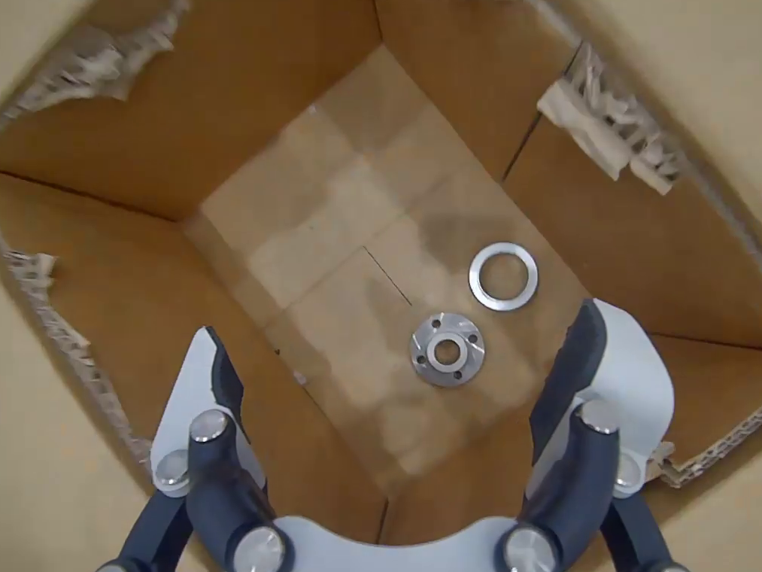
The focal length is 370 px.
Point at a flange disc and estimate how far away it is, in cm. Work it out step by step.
Location: (447, 348)
Edge pixels: (411, 342), (484, 358)
Size in pixels = √((484 - 411)² + (358 - 342)²) = 75 px
True size ≈ 5.7 cm
Distance = focal length · true size / size in pixels = 370 · 5.7 / 75 = 28.1 cm
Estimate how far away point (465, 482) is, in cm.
23.9
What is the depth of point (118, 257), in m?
0.212
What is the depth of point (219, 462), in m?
0.073
